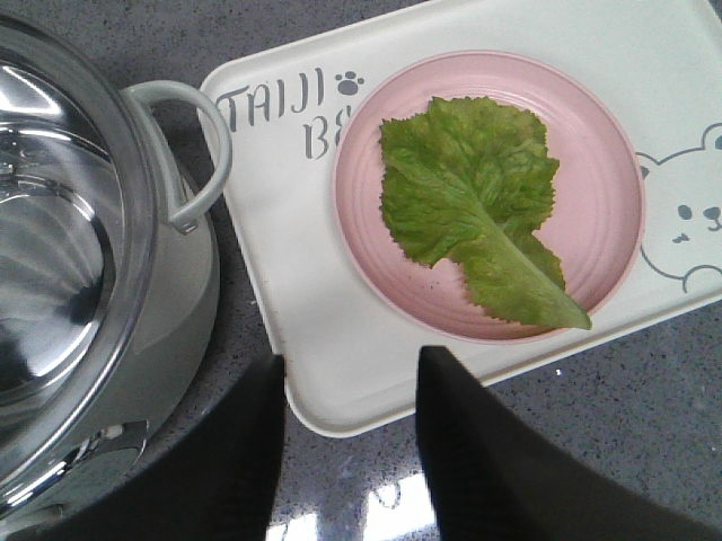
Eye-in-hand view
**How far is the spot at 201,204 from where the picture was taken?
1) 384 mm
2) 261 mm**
2)

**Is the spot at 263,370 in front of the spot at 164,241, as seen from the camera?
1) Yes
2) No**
1)

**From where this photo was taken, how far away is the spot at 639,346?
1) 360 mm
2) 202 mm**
1)

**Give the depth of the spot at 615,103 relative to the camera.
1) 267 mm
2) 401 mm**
2)

